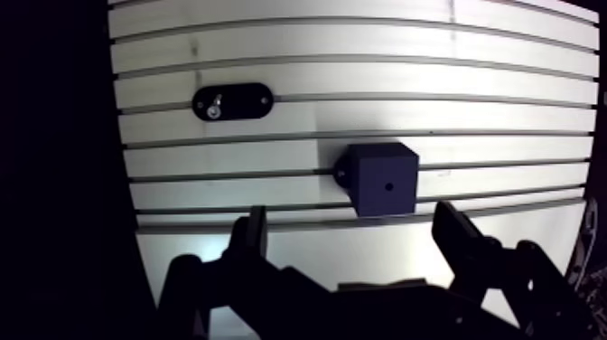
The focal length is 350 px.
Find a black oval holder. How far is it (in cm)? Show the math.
Location: (232, 102)
Opposite edges: (191, 104), (273, 99)
Apparent size = √((273 - 191)² + (104 - 99)²) = 82 px
Physical size ≈ 10.5 cm
Depth = focal length × physical size / apparent size = 350 × 10.5 / 82 = 44.8 cm
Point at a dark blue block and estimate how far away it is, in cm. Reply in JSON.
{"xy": [384, 176], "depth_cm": 39.6}
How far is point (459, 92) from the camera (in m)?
0.43
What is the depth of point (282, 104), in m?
0.44
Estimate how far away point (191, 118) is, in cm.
44.0
